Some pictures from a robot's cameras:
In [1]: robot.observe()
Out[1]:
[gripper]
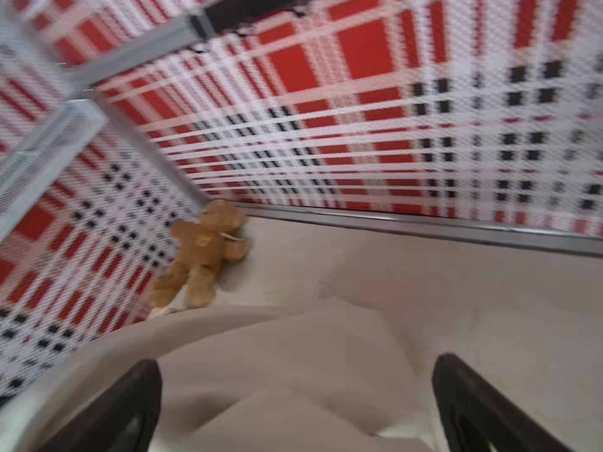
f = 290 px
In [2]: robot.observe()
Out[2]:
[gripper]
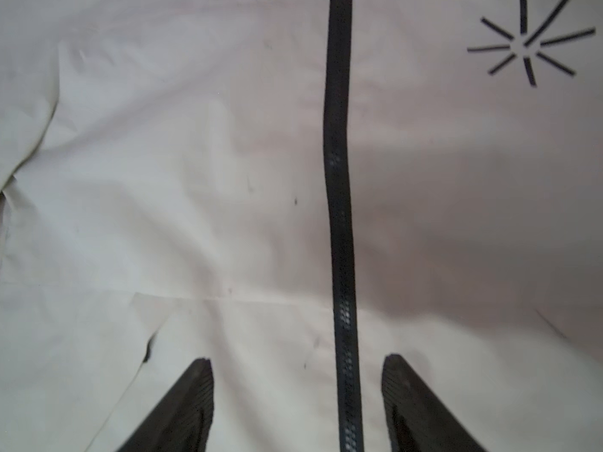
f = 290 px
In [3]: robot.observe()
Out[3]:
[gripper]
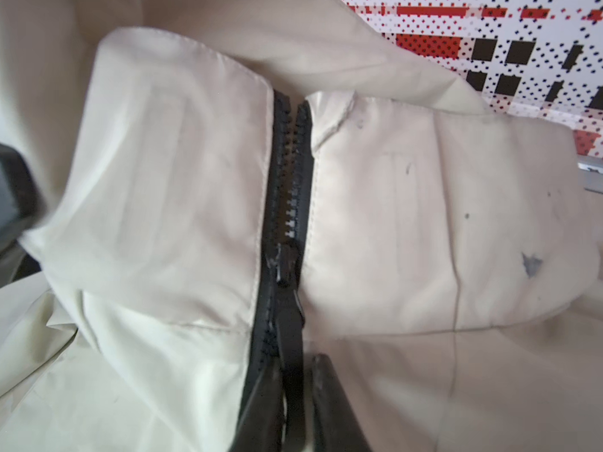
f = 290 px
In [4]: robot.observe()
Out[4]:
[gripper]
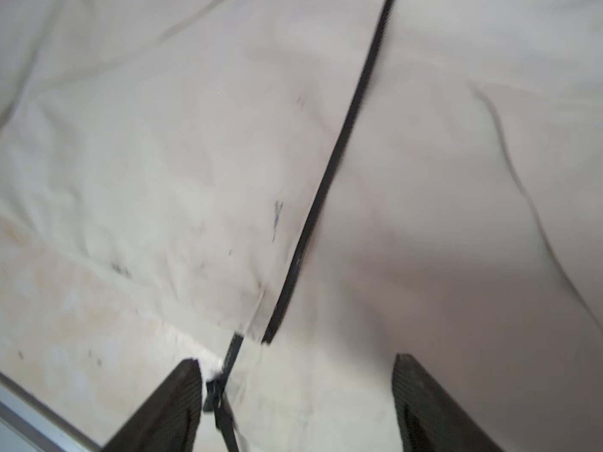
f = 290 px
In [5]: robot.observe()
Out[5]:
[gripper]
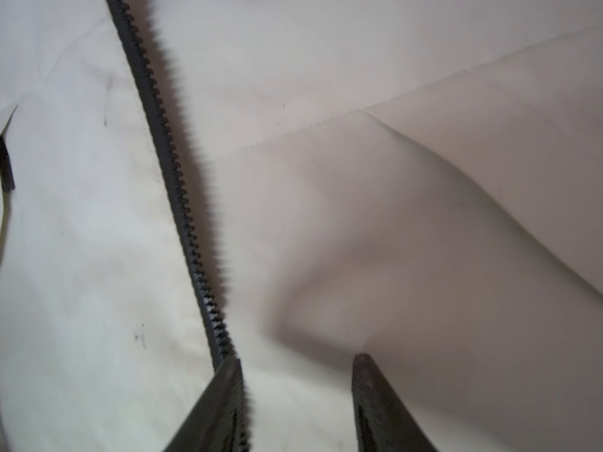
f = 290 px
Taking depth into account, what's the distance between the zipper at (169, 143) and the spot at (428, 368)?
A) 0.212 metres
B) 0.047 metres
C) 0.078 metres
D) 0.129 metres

D

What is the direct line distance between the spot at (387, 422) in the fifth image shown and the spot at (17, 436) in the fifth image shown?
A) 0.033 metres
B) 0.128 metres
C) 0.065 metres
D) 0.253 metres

D

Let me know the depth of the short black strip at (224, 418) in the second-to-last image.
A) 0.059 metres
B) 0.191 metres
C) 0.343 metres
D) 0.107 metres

B

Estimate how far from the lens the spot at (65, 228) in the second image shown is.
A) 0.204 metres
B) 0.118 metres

A

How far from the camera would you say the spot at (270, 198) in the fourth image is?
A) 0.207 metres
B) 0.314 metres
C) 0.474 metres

A

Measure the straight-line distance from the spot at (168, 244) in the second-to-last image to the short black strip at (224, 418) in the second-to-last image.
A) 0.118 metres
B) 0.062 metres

A

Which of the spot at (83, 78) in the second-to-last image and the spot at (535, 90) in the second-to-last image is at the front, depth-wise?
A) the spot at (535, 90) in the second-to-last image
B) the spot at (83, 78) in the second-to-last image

A

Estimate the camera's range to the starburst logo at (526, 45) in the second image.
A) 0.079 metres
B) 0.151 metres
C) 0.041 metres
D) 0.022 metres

B

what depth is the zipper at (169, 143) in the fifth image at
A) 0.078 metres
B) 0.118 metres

B

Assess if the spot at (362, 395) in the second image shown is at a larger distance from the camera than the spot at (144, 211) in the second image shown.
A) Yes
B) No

B

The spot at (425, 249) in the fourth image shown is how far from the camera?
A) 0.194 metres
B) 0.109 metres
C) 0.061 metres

A

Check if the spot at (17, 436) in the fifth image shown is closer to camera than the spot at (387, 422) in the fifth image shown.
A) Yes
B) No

B

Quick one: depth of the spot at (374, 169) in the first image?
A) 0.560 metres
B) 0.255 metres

A

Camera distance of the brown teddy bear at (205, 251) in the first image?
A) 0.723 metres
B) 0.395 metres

A

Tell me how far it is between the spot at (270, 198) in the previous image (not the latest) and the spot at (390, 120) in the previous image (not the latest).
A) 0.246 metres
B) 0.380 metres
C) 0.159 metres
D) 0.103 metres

D

